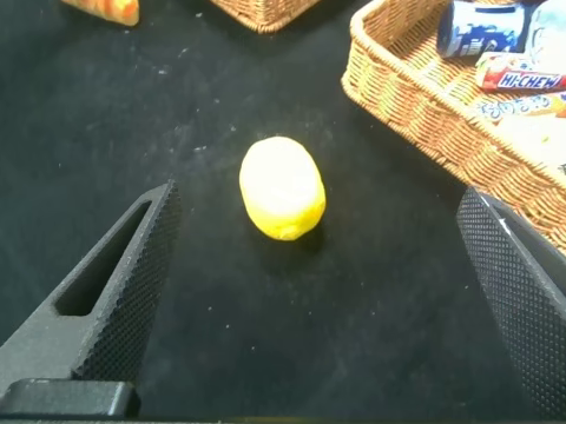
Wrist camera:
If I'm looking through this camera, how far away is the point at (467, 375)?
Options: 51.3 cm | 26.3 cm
26.3 cm
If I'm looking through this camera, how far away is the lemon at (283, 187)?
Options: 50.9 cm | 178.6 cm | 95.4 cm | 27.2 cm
27.2 cm
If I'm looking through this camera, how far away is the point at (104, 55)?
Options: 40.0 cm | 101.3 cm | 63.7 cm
40.0 cm
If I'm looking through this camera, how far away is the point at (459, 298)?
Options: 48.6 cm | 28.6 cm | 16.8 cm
28.6 cm
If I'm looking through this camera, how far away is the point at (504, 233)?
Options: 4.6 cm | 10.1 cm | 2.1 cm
10.1 cm
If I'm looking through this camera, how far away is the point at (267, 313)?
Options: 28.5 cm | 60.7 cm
28.5 cm
